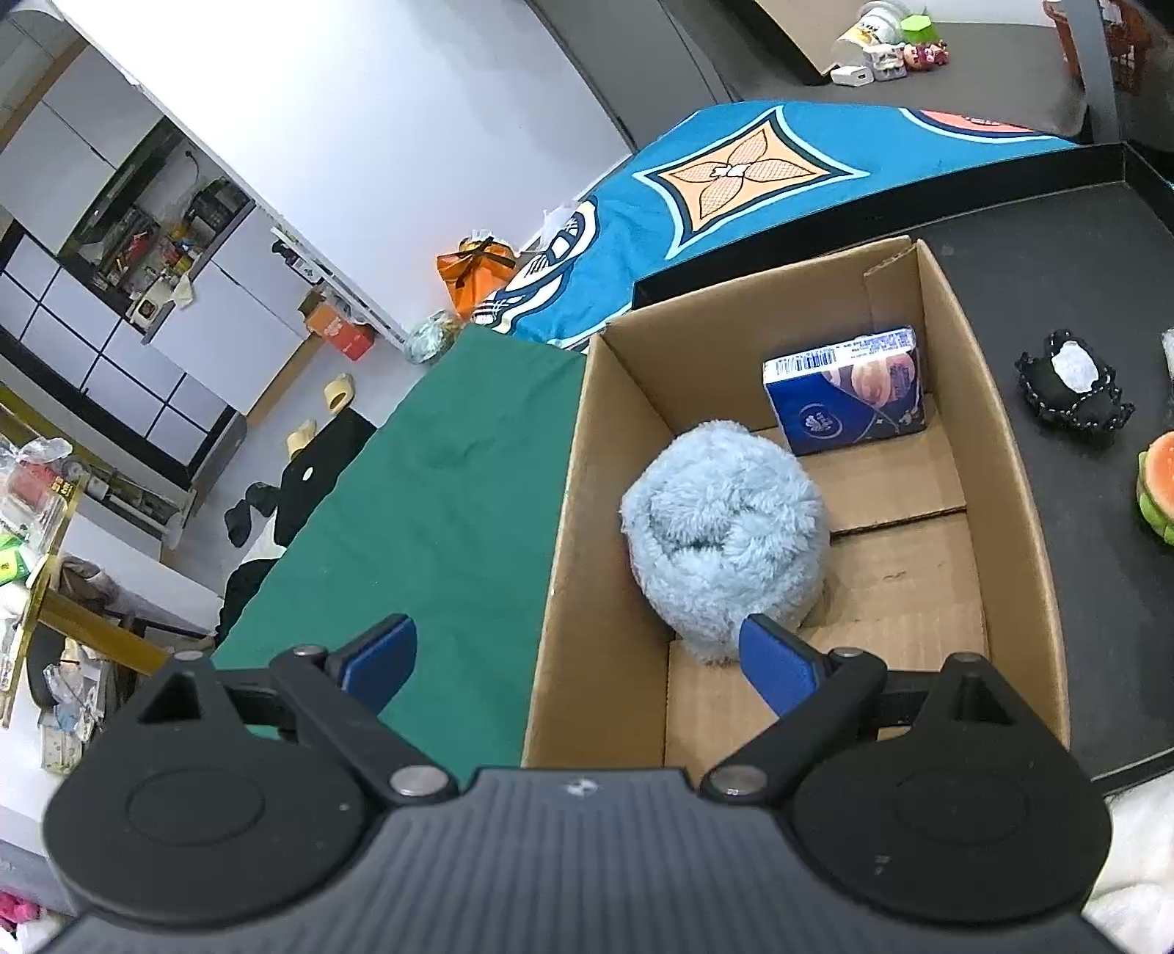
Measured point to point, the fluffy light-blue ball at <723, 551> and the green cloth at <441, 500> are 27.2 centimeters apart.
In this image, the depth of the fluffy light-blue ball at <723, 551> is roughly 18.1 centimeters.
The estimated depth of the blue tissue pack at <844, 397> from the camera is 20.4 centimeters.
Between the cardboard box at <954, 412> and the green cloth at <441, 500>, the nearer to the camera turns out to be the cardboard box.
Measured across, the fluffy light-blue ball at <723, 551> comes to 7.0 centimeters.
